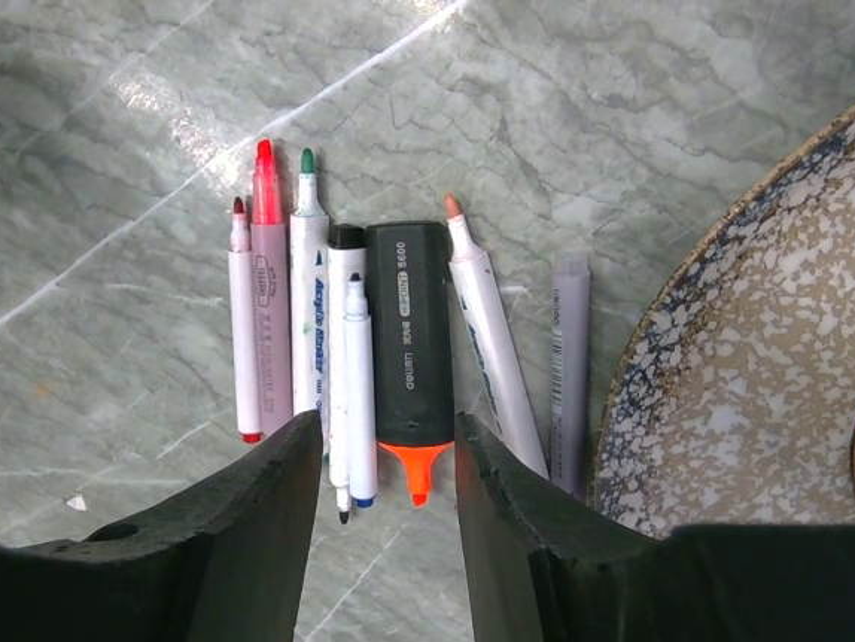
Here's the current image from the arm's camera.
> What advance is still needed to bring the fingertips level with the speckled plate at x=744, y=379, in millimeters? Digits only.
28
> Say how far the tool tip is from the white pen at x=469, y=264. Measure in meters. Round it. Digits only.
0.06
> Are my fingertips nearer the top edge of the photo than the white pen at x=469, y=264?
no
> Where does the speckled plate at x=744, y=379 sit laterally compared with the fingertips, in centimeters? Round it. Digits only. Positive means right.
11
